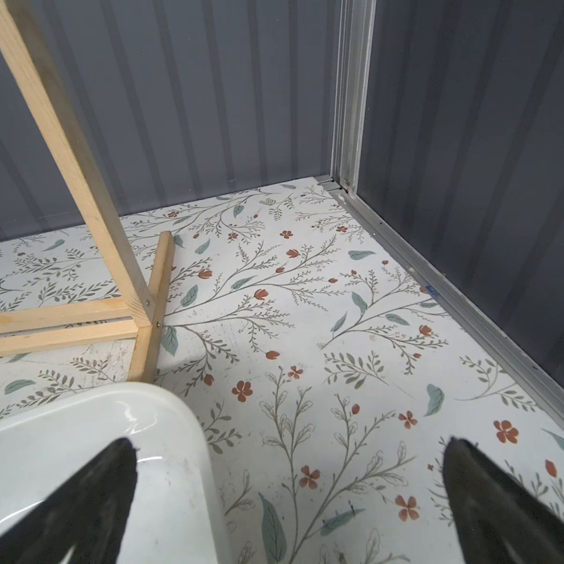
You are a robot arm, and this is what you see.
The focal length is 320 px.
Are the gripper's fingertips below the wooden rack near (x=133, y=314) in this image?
yes
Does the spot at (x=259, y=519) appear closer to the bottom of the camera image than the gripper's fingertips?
yes
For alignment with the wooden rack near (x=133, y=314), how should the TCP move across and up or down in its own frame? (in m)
left by 0.136 m, down by 0.057 m
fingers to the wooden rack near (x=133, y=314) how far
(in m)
0.219 m
